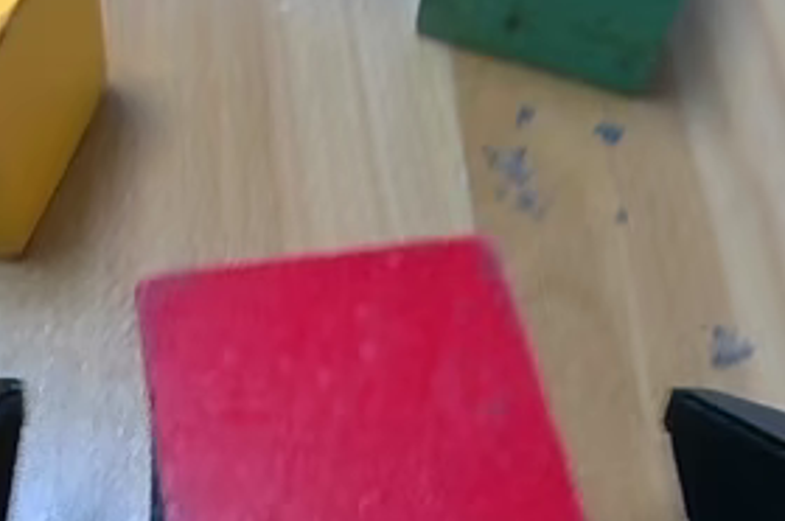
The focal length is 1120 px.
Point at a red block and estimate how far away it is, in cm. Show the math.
Location: (354, 441)
Endpoints: (165, 503), (561, 440)
Size in pixels = √((561 - 165)² + (503 - 440)²) = 401 px
Real size ≈ 4.2 cm
Distance = focal length × real size / size in pixels = 1120 × 4.2 / 401 = 11.7 cm
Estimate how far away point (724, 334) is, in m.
0.167
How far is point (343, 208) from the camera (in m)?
0.178
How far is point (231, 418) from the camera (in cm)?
11.7
